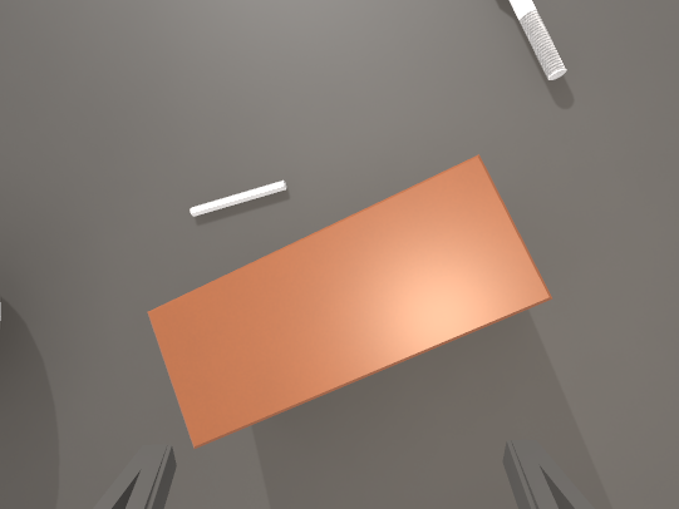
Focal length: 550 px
Does the point at <231, 446> lie farther from the camera than the block near <347, 302>? (Y/N)
Y
What's the camera depth reading for the point at <261, 19> (meters)? No need to be exact. Answer in a sentence.
The point at <261, 19> is at a depth of 0.20 metres.
When you look at this picture and think about how far things are from the camera, which would you say is nearer, the point at <206, 286> or the bolt near <527, 15>? Answer in a sentence.
The nearer to the camera, of the point at <206, 286> and the bolt near <527, 15>, is the point at <206, 286>.
What's the camera's distance to the point at <168, 258> (meters)? No need to be exact. Answer in a sentence.
The estimated depth of the point at <168, 258> from the camera is 0.20 metres.
